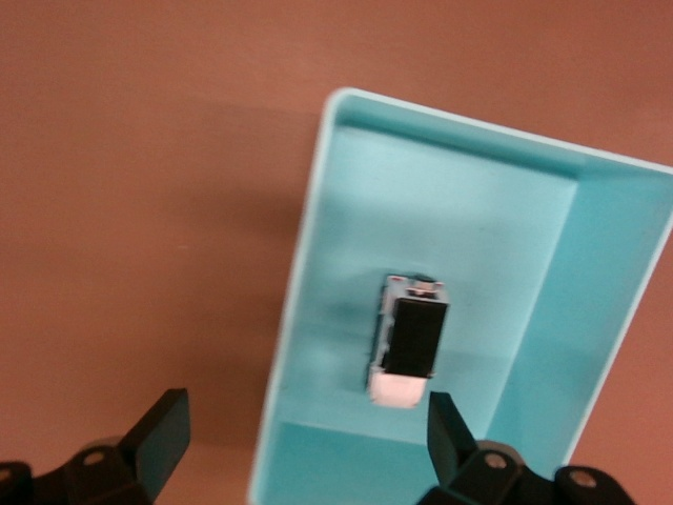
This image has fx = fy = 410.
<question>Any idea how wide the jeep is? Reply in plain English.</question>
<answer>2.2 inches, roughly.</answer>
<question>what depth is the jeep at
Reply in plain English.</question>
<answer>13.2 inches or so.</answer>
